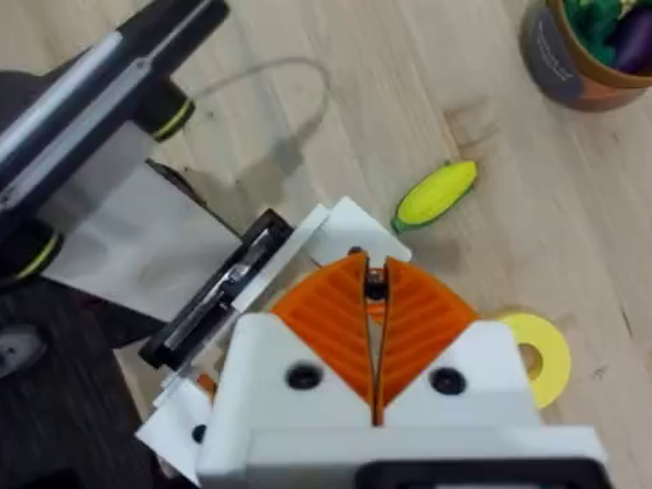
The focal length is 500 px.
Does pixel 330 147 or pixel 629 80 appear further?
pixel 330 147

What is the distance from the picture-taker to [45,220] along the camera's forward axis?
6.75 inches

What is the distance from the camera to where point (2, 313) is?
129.6 cm

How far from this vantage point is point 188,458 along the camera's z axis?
27.7 centimetres

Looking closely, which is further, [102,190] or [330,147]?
[330,147]

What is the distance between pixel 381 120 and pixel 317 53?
8.3 centimetres

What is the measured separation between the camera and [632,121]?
0.447 metres

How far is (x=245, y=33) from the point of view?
1.474 feet

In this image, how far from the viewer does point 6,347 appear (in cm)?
113.1

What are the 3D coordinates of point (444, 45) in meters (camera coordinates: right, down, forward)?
(0.109, -0.183, 0.448)

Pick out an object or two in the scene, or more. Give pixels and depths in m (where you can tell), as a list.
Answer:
- holder (348,224): 0.278 m
- small dark screw (375,284)
- vegetable (436,193): 0.418 m
- bucket (558,68): 0.395 m

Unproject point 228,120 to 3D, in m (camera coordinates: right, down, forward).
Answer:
(-0.087, -0.112, 0.452)

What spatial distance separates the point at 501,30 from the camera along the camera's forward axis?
447 millimetres

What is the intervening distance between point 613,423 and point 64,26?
617 millimetres

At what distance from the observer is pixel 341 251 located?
0.279m

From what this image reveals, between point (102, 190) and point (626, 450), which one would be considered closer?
point (102, 190)

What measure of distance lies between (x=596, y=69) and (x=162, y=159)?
0.366m

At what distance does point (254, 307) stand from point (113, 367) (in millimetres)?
1179
